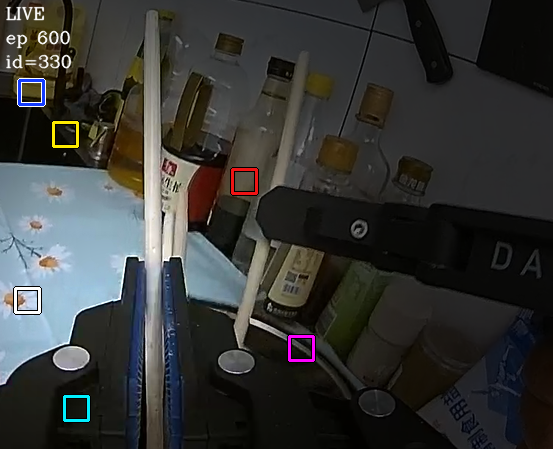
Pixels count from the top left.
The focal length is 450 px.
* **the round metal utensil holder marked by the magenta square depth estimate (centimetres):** 18
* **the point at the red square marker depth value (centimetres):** 54
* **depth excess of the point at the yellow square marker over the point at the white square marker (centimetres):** 41
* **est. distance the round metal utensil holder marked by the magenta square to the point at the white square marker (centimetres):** 29
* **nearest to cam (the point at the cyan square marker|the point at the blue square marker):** point at the cyan square marker
